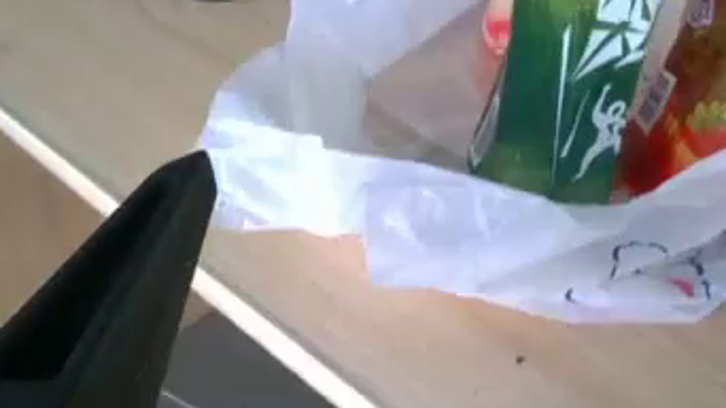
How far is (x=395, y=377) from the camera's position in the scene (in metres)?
0.26

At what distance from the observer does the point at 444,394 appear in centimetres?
26.0

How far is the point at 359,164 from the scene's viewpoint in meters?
0.22

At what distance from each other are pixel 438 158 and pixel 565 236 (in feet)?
0.47

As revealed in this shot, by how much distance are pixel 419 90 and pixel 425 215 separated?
18.6cm

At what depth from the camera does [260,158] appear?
0.784 ft

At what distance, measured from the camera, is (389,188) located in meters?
0.21

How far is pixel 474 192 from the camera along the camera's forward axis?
8.17 inches

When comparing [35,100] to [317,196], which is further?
[35,100]

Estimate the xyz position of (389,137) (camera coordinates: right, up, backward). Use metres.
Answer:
(0.015, 0.035, -0.364)

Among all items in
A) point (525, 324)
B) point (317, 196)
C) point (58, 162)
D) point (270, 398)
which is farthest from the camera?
point (270, 398)

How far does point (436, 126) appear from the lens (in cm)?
37.7

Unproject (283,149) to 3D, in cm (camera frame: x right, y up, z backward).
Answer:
(-2.6, 1.8, -23.5)

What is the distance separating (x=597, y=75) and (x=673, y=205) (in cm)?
5.9

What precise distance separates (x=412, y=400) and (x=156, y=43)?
0.929ft

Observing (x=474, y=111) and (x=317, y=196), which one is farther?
(x=474, y=111)

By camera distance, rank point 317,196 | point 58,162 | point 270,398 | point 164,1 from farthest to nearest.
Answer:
point 270,398
point 164,1
point 58,162
point 317,196

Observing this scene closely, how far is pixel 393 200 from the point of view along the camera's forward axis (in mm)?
215

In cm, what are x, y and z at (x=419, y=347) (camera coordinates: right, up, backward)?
(2.3, -5.7, -27.5)

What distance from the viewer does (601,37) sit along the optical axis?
239 mm

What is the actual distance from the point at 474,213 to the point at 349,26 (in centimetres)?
18.8

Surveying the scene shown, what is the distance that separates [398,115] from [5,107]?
20.3 centimetres

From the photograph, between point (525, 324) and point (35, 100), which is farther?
point (35, 100)
